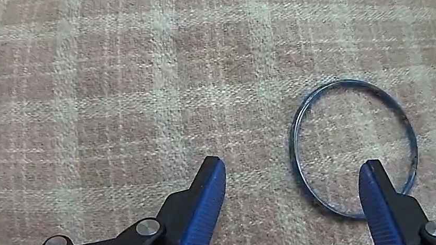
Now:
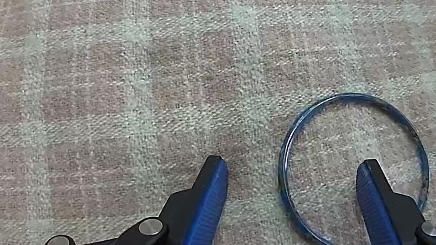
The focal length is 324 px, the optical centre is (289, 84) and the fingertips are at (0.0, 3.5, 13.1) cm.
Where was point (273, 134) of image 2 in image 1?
[285, 112]
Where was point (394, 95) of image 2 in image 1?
[387, 83]
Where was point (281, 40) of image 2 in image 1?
[290, 33]
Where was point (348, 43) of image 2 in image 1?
[347, 37]
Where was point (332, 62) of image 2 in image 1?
[334, 52]
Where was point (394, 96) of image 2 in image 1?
[387, 84]
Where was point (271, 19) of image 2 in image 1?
[281, 14]
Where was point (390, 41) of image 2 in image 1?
[384, 37]
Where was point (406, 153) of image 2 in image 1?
[398, 134]
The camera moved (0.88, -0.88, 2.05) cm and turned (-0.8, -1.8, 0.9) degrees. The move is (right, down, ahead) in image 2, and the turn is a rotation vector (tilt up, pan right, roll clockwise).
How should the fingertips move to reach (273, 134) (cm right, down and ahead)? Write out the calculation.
Match in image 1: (285, 112)
Lens distortion: small
Without the rotation = (285, 112) rotated by (0.8, 1.8, -0.9) degrees = (296, 107)
Disparity in y = 107 - 134 = -27 px
Pixels from centre = 107 - 84 = 23 px
Depth = (focal length * move down - pixels from centre * move ahead) / disparity = (324 * (-0.88) - 23 * 2.05) / (-27) = (-285.12 - 47.15) / (-27) = -332.27 / (-27) = 12.3 cm
Right of the camera = (x - centre x) * depth / focal length = (273 - 289) * 12.3 / 324 = -0.6 cm
Down from the camera = (y - centre y) * depth / focal length = (134 - 84) * 12.3 / 324 = 1.9 cm
From the fingertips = (right, down, depth) - fingertips = (-0.6, 1.9, 12.3) - (0.0, 3.5, 13.1) = (-0.6, -1.6, -0.8) cm
Between the fingers? maybe
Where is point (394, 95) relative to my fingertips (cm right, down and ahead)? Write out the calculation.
Match in image 1: (387, 83)
Lens distortion: small
Without the rotation = (387, 83) rotated by (0.8, 1.8, -0.9) degrees = (398, 77)
Disparity in y = 77 - 95 = -18 px
Pixels from centre = 77 - 84 = -7 px
Depth = (focal length * move down - pixels from centre * move ahead) / disparity = (324 * (-0.88) - (-7) * 2.05) / (-18) = (-285.12 - (-14.35)) / (-18) = -270.77 / (-18) = 15.0 cm
Right of the camera ≈ 5.1 cm
Down from the camera ≈ 0.5 cm
From the fingertips = (right, down, depth) - fingertips = (5.1, 0.5, 15.0) - (0.0, 3.5, 13.1) = (5.1, -3.0, 1.9) cm
Between the fingers? no
